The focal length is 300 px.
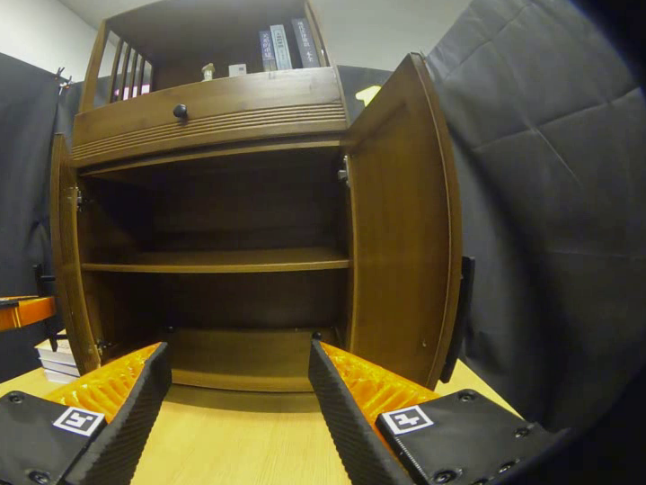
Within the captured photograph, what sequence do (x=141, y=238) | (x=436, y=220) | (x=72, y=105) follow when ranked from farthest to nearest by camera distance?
(x=72, y=105) > (x=141, y=238) > (x=436, y=220)

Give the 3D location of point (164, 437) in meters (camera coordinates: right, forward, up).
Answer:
(-0.245, 0.358, -0.417)

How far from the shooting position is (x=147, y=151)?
1.379ft

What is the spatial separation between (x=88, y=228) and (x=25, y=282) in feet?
2.465

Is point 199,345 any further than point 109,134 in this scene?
Yes

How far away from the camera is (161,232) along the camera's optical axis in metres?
0.727

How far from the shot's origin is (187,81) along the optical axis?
0.737 m

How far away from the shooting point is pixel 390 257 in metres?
0.342

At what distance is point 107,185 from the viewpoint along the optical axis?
1.682ft

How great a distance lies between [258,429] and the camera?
17.03 inches

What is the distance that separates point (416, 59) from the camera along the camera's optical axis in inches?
7.42

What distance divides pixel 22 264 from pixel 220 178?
3.101 ft

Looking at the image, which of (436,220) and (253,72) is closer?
(436,220)

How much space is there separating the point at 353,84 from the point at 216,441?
1.632 metres

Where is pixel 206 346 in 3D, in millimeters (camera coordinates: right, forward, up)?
(-287, 673, -318)

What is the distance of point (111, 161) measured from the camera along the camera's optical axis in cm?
41.9

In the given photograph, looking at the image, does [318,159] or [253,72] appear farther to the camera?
[253,72]

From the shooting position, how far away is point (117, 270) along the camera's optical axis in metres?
0.438

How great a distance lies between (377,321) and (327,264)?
144mm

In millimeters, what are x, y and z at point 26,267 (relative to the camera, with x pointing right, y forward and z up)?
(-1151, 698, -148)

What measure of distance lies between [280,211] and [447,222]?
608 mm

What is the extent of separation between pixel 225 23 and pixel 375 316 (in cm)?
94.8

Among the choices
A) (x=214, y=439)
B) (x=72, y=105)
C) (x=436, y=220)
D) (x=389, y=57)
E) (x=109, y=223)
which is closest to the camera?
(x=436, y=220)
